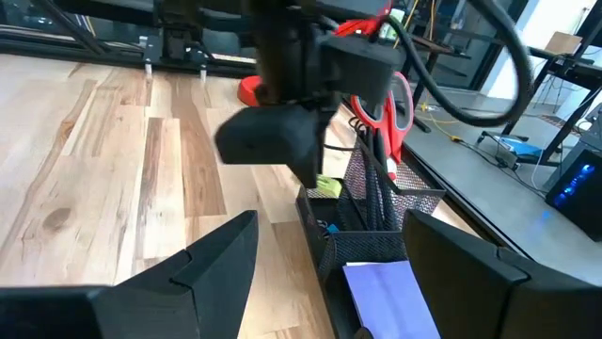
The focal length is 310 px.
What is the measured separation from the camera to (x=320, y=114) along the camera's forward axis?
235 millimetres

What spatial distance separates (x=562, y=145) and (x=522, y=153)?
0.595m

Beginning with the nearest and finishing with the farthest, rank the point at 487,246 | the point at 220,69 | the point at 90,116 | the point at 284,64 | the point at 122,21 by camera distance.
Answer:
the point at 487,246, the point at 284,64, the point at 90,116, the point at 220,69, the point at 122,21

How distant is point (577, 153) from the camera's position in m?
2.436

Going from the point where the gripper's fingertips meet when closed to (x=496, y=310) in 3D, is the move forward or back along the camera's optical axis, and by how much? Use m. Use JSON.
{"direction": "back", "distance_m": 0.047}

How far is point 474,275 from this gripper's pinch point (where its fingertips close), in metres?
0.049

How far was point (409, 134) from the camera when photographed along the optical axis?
300.8cm

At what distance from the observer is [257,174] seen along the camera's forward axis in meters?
0.411

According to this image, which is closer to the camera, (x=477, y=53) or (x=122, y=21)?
(x=122, y=21)

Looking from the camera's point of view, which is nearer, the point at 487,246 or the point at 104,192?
the point at 487,246

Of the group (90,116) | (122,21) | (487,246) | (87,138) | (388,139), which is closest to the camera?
(487,246)

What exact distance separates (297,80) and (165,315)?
0.195 metres

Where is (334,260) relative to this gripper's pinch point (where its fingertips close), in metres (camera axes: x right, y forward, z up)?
(0.013, 0.158, -0.060)

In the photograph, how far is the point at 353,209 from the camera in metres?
0.335

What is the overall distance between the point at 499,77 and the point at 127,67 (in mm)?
5794

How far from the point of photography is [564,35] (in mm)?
2575

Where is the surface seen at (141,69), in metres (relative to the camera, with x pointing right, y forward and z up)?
(-0.336, 0.614, 0.205)

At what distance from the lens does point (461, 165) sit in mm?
2691

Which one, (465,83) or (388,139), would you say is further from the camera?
(465,83)

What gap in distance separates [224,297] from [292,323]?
0.203 meters

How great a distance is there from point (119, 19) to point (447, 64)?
17.036 ft

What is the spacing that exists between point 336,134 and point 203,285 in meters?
0.527

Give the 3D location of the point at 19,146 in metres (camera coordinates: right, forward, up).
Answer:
(-0.331, 0.346, 0.027)

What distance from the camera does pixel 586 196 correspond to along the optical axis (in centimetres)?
226.7

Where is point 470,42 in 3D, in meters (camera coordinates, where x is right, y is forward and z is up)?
(2.623, 4.836, 2.040)

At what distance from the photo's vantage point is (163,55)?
644 mm

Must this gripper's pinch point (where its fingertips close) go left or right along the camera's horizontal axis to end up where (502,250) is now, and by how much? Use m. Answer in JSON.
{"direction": "right", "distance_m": 0.036}
